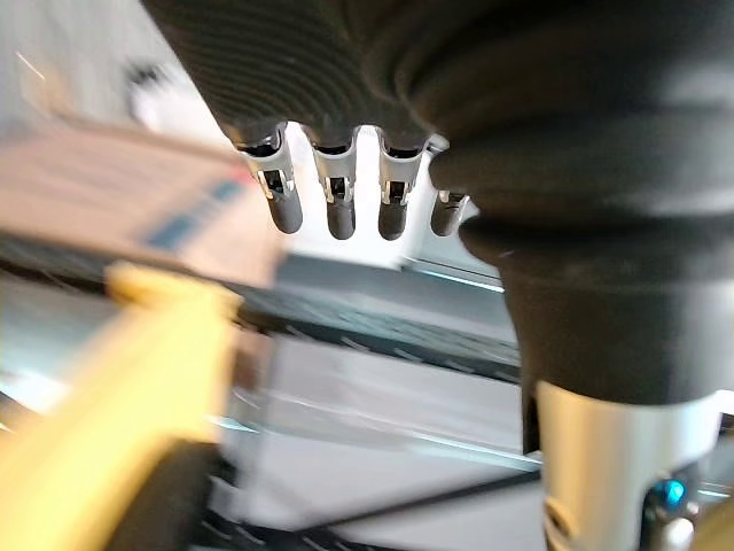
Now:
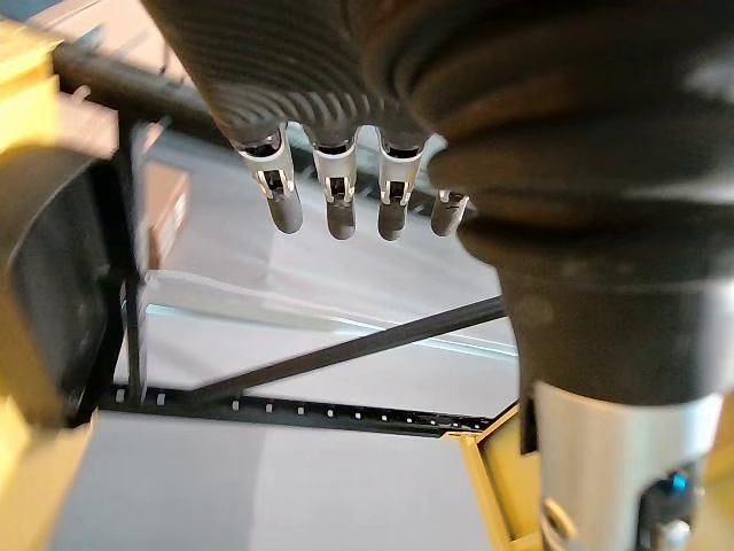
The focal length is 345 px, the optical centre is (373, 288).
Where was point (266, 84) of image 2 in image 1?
on the gripper
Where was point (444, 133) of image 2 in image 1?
on the gripper
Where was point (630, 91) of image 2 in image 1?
on the gripper
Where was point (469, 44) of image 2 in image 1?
on the gripper
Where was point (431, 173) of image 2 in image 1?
on the gripper
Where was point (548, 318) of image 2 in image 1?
on the gripper
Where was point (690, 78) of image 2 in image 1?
on the gripper
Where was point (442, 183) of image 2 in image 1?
on the gripper
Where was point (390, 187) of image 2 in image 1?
on the gripper
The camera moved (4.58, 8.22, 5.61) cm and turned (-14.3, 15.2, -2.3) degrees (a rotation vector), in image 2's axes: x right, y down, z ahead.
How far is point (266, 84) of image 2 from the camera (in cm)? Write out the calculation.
Match in image 1: it moves with the camera, so can't triangulate
Estimated depth ~ 7.6 cm
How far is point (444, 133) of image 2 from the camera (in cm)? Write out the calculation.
Match in image 1: it moves with the camera, so can't triangulate
Estimated depth ~ 6.4 cm
